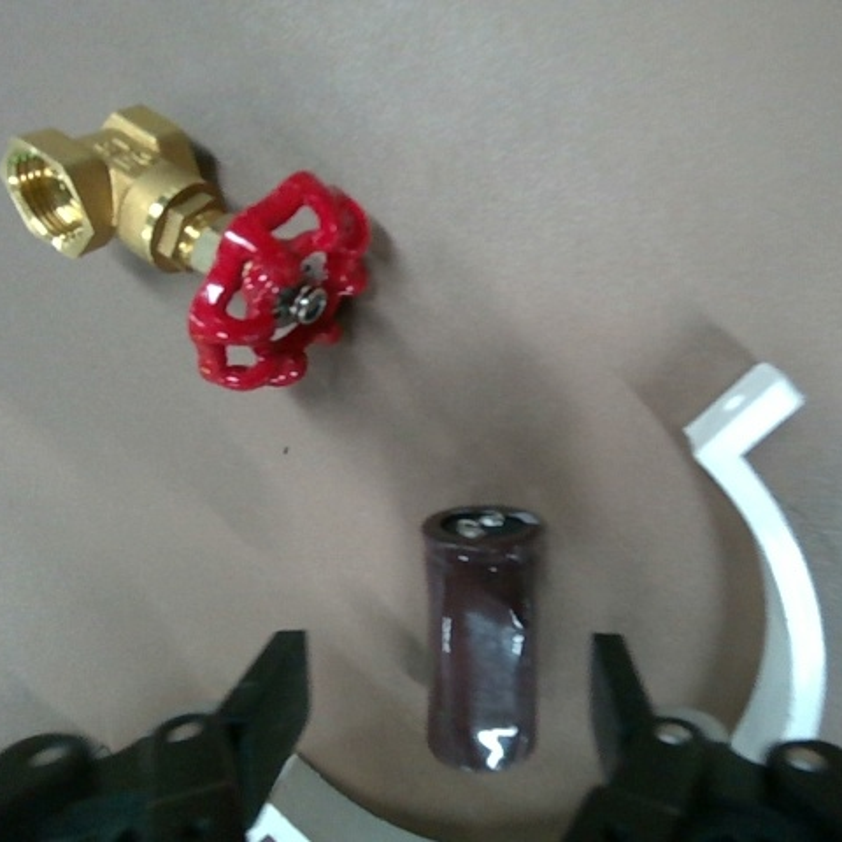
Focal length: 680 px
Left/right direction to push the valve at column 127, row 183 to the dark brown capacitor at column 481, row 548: right.
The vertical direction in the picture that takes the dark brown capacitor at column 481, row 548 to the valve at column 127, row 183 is up.
